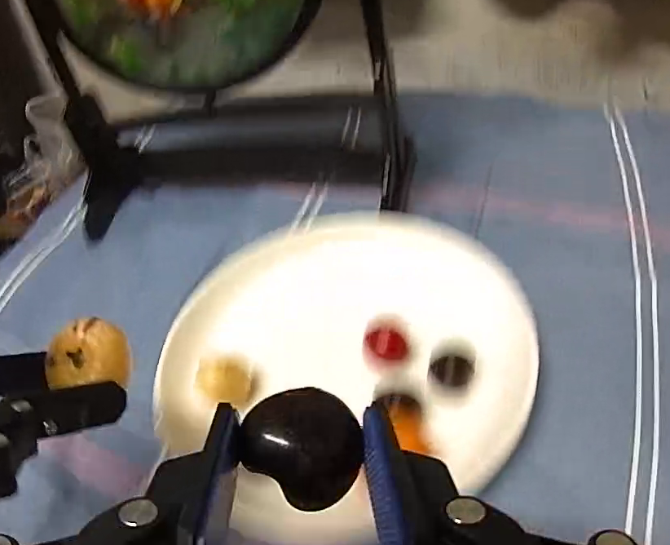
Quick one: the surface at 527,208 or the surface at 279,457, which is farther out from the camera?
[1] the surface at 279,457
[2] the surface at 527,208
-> 2
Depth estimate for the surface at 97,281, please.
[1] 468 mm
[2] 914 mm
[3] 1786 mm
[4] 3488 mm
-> 1
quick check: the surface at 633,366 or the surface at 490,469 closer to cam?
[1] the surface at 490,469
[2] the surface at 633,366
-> 1
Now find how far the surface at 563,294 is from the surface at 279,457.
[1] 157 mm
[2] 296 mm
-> 2
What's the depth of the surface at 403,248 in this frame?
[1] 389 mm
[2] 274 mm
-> 1
